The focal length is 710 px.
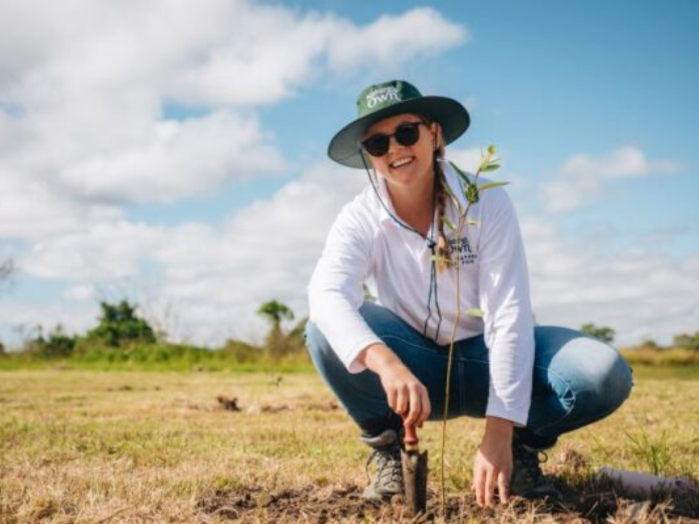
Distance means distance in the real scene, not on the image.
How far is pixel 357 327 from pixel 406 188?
0.78 m

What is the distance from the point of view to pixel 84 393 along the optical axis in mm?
10752

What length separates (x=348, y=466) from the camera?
4.00 metres

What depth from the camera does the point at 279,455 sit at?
14.8 ft

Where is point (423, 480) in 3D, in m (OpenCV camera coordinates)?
(0.28, 0.82, 2.66)

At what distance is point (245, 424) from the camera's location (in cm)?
641

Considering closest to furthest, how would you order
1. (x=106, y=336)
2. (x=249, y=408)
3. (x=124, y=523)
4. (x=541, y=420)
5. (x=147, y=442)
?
(x=124, y=523) → (x=541, y=420) → (x=147, y=442) → (x=249, y=408) → (x=106, y=336)

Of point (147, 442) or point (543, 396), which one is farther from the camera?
point (147, 442)

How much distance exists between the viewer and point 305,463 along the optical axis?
410 cm

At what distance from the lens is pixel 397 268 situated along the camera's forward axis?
3272 mm

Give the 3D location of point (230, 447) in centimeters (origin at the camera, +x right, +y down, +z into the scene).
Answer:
(-81, 127, 482)

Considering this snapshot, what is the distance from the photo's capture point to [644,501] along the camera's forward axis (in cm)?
289

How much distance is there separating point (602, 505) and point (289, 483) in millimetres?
1431

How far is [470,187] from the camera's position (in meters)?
2.69

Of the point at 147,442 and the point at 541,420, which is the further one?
the point at 147,442

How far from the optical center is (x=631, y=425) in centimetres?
624

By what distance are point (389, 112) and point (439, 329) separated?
1.01 metres

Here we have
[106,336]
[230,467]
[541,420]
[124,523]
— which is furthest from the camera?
[106,336]

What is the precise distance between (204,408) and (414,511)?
567 cm

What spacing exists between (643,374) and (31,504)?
20725mm

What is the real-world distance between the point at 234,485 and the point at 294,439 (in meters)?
1.82

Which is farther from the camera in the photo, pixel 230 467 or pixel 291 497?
pixel 230 467

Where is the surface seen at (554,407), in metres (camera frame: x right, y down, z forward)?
(0.89, 0.63, 3.09)
